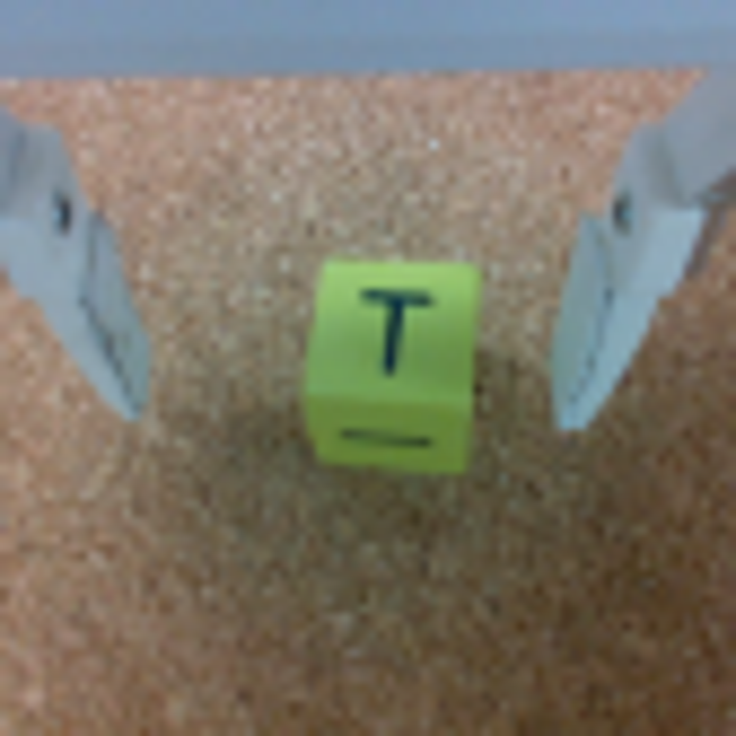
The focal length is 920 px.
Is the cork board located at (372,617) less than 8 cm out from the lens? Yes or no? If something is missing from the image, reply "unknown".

no

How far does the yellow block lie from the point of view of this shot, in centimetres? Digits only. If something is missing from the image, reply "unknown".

18.6

